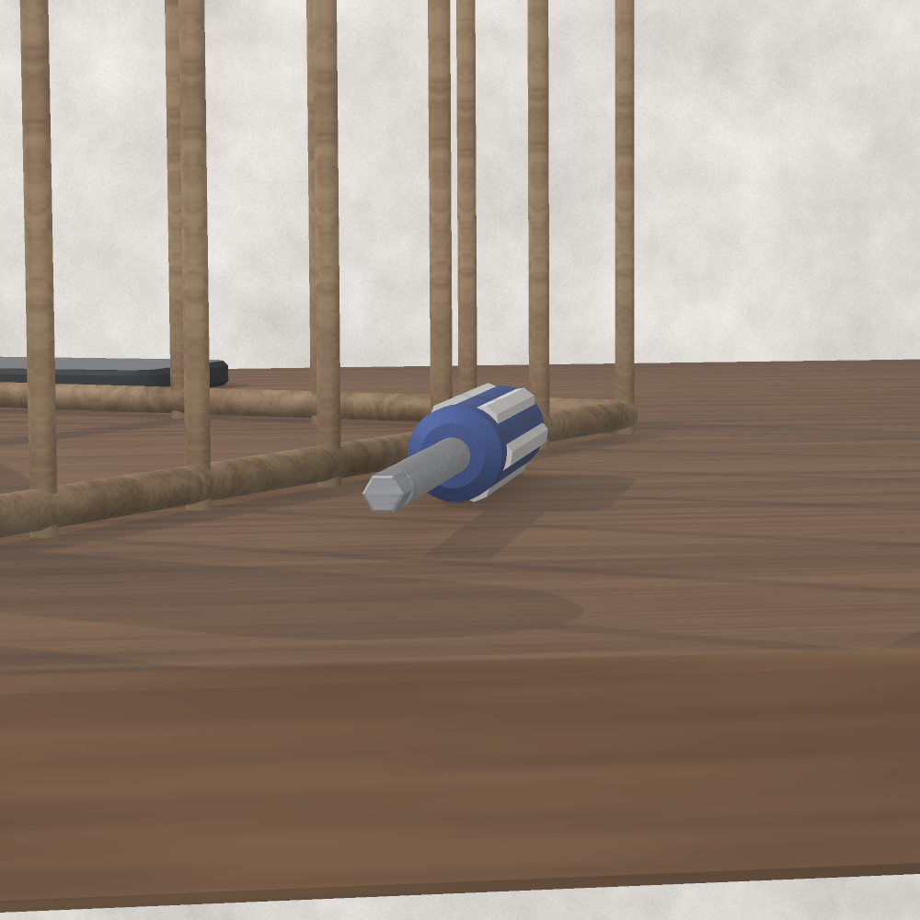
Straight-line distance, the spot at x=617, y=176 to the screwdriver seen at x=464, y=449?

19.4cm

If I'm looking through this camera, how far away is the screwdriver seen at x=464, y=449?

53.3cm

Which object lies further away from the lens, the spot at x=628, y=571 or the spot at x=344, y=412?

the spot at x=344, y=412

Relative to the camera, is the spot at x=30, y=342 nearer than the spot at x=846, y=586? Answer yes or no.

no

